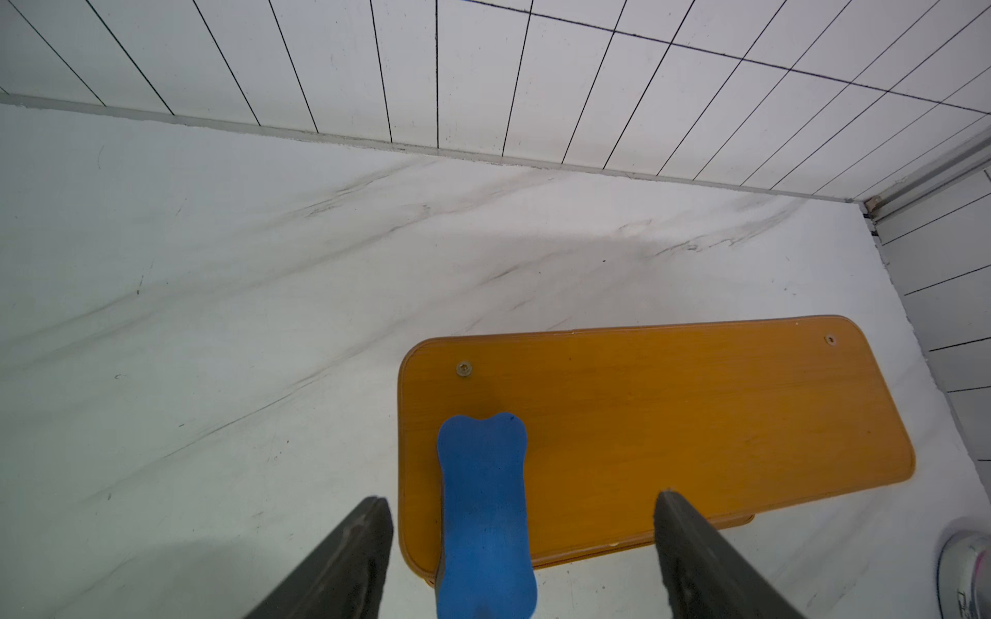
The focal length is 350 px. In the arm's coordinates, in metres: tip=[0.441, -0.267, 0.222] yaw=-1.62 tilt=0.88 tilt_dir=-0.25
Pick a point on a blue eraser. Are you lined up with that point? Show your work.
Blue eraser: at (484, 503)
Spot straight below the gripper: (487, 495)
Error right in the image ≈ -0.001 m
Error up in the image ≈ -0.002 m
Image right, in the arm's axes = (cos(yaw), sin(yaw)) = (cos(-1.62), sin(-1.62)) = (-0.049, -0.999)
Image up, in the arm's axes = (-sin(yaw), cos(yaw)) = (0.999, -0.049)
Move = error right * image right + error up * image up = -0.001 * (-0.049, -0.999) + (-0.002) * (0.999, -0.049) = (-0.002, 0.001) m
Target = tip + move = (0.441, -0.267) + (-0.002, 0.001) = (0.439, -0.266) m
Length of the move = sqrt((-0.002)^2 + 0.001^2) = 0.002 m
Lined up (within 0.02 m)? 0.002 < 0.02, so yes
